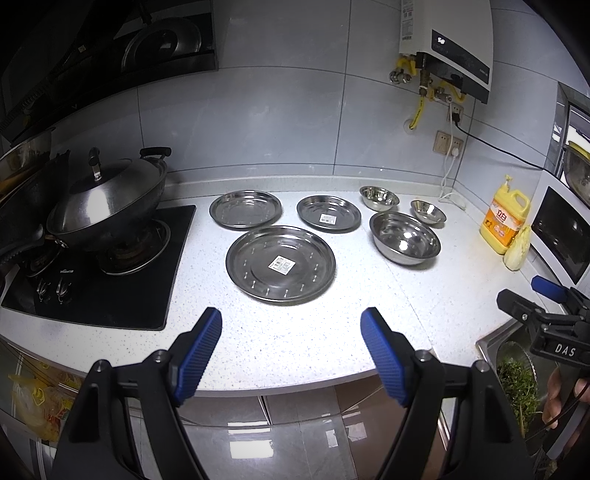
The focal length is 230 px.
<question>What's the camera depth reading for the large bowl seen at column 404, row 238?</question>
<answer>Around 53.4 centimeters</answer>
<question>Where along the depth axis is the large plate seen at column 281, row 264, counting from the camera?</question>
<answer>Around 45.1 centimeters</answer>
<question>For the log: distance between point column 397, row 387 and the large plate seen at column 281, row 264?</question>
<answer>Around 39.1 centimeters</answer>
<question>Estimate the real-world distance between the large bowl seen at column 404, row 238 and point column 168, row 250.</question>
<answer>Around 57.4 centimeters</answer>
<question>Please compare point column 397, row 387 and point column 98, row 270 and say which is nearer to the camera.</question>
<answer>Point column 397, row 387</answer>
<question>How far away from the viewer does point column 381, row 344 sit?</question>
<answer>Around 8.6 centimeters</answer>
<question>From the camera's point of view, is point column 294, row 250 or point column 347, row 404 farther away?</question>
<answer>Point column 347, row 404</answer>
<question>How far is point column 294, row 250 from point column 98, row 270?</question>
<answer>Around 46.7 centimeters</answer>
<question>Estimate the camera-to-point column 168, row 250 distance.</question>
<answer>Around 45.5 centimeters</answer>
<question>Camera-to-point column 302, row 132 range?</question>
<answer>Around 60.1 centimeters</answer>
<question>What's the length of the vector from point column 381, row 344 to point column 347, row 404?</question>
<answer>Around 89.2 centimeters</answer>
